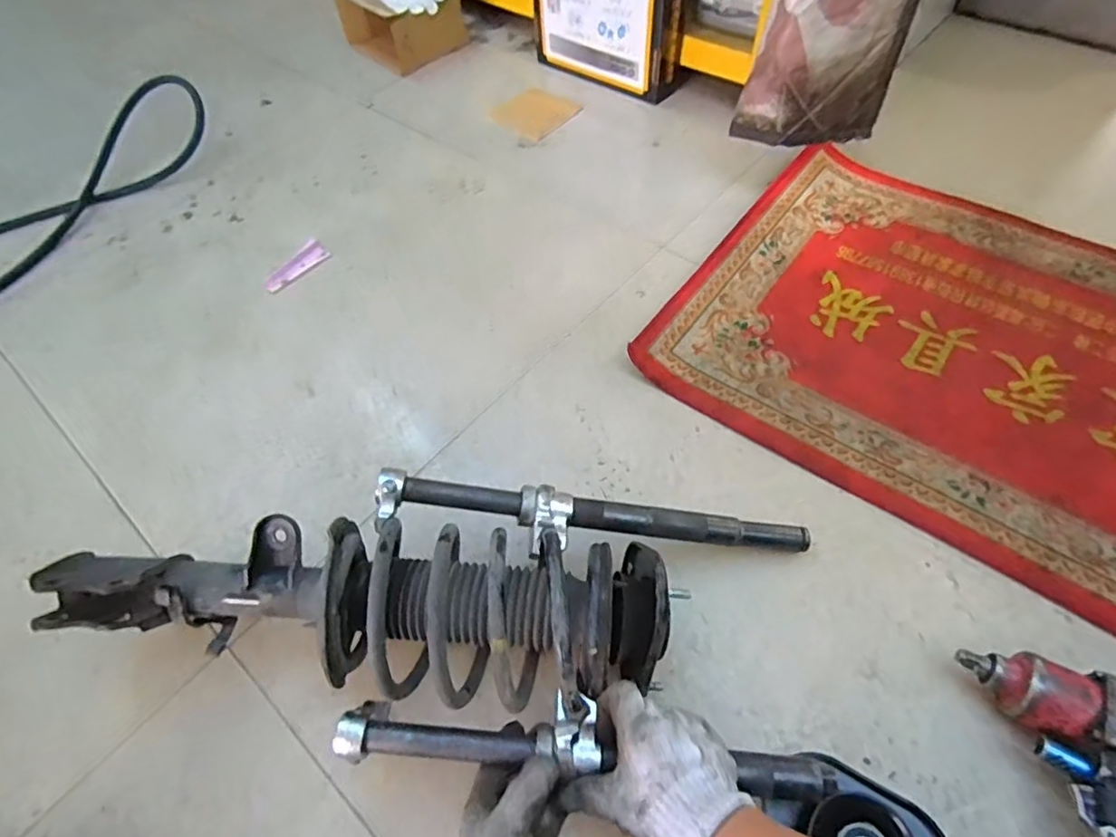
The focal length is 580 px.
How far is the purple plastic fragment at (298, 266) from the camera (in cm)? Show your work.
Edge pixels: (265, 287), (324, 247)
True size: about 11.6 cm
Size in the image = sqrt((324 - 265)^2 + (287 - 247)^2) = 71 px
Depth = focal length * true size / size in the image = 580 * 11.6 / 71 = 94.8 cm
